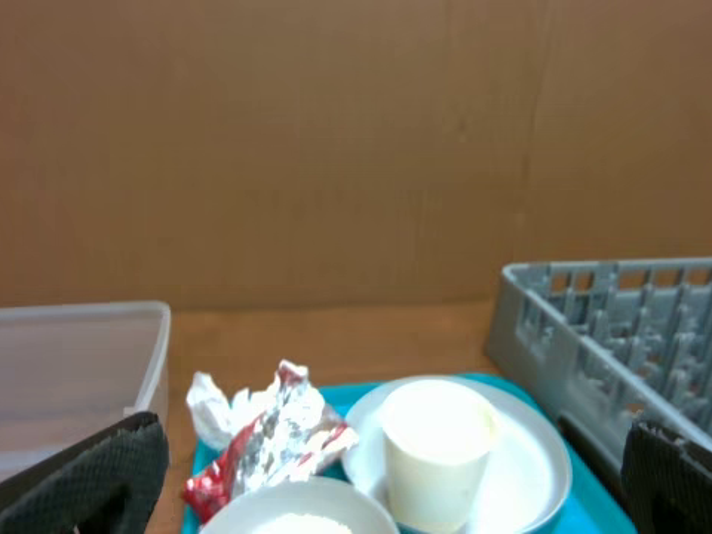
Sorting detections by x descending, would the teal tray at pixel (594, 502) come after or before an object sitting exactly at the image centre? Format: JSON
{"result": "before"}

When the wrist drifts left in the image from above the cup, is it going toward or away from the foil wrapper? Format: JSON
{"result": "toward"}

To put a marker next to the cup on the side farthest from the foil wrapper, should it go on the right or left of the cup in the photo? Format: JSON
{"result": "right"}

If one arm comes in from the left edge of the photo and another from the right, which arm is nearer to the teal tray at pixel (594, 502), left or right? Format: JSON
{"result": "right"}

